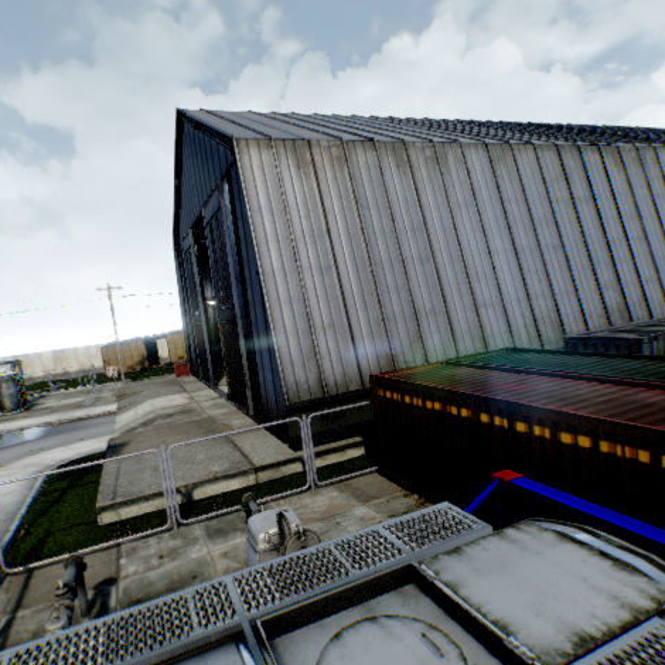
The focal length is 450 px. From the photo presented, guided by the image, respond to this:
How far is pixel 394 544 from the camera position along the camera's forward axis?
404cm

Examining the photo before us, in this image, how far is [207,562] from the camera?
946cm

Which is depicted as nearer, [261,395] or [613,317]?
[261,395]

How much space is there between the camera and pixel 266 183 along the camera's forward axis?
644 inches

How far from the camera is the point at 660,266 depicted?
78.3 feet

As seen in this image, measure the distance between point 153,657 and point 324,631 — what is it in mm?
1199

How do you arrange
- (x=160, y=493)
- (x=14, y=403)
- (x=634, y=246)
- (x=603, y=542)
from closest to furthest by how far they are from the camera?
1. (x=603, y=542)
2. (x=160, y=493)
3. (x=634, y=246)
4. (x=14, y=403)

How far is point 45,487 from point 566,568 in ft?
57.5

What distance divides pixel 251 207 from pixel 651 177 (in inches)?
872

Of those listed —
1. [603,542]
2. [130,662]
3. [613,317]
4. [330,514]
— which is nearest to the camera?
[130,662]

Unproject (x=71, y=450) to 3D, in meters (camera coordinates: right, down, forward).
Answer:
(-11.84, 5.34, 19.77)

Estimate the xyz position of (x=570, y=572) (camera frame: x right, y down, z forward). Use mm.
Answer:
(1777, 1797, 3438)

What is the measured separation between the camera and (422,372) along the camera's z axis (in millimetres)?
13005

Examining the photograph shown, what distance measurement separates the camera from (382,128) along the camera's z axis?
907 inches

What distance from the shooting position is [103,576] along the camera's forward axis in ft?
30.5

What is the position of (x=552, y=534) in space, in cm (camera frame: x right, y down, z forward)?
(190, 175, 398)

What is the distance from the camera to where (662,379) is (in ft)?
29.9

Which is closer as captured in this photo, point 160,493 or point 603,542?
point 603,542

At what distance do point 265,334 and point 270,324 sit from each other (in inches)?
84.3

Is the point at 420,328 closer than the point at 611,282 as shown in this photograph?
Yes

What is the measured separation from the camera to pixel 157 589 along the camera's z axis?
8.65 m

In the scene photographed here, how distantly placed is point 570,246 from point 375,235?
10179 mm

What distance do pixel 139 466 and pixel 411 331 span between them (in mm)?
10812
